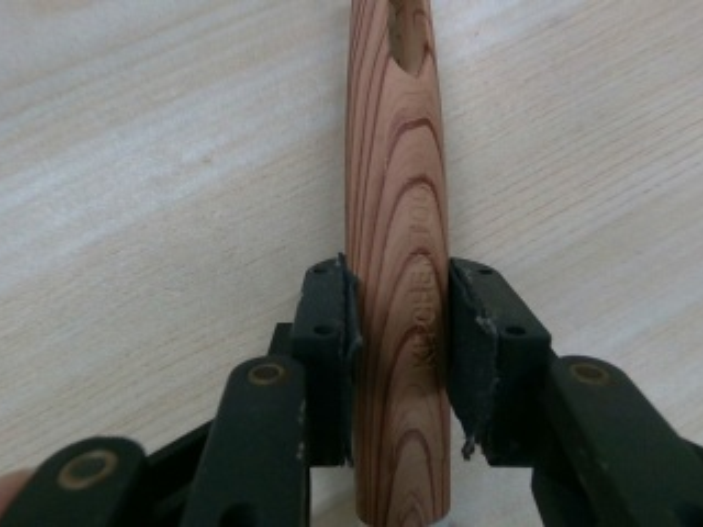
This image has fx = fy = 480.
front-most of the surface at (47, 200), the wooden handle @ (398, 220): The wooden handle @ (398, 220).
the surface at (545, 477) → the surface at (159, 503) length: 56 mm.
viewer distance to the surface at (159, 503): 62 mm.
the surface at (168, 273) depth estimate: 116 mm.
